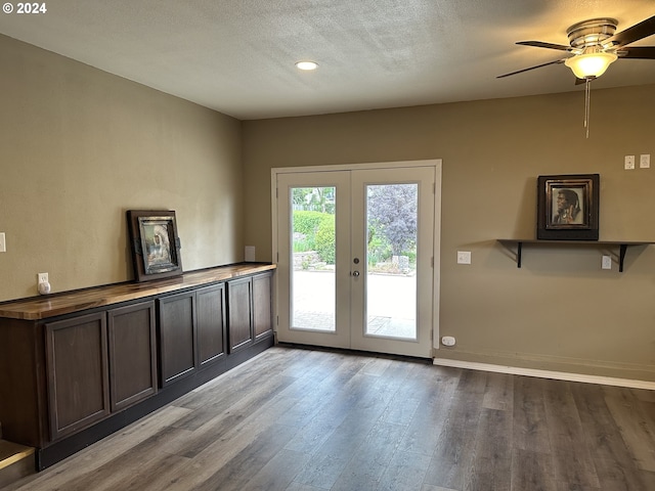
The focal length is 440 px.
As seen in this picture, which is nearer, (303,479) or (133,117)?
(303,479)

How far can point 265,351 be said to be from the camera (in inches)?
196

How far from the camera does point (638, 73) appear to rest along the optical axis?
3.46m

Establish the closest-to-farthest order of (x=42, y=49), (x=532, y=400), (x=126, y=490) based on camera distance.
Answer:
(x=126, y=490) → (x=42, y=49) → (x=532, y=400)

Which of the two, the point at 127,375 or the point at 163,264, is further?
the point at 163,264

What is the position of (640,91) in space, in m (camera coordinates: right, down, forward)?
(2.68, -1.32, 3.80)

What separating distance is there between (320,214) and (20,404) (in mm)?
3183

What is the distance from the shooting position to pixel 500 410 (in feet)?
11.3

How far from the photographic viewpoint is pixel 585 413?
338cm

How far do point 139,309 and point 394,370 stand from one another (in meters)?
2.42

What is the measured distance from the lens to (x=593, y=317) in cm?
403

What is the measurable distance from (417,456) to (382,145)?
3.02 meters

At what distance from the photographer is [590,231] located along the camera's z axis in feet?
12.8

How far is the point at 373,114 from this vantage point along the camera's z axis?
4.68m

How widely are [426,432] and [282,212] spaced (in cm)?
291

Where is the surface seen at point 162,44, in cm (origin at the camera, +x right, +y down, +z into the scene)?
(-108, -132, 291)

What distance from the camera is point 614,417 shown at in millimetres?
3311

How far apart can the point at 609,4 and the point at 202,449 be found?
138 inches

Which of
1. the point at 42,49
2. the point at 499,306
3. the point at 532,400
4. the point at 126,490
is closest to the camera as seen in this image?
the point at 126,490

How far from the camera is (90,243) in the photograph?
3359 mm

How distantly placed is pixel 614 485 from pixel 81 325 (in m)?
3.29

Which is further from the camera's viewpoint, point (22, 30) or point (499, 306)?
point (499, 306)

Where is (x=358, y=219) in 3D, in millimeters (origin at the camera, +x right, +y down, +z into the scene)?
(335, -280, 4762)
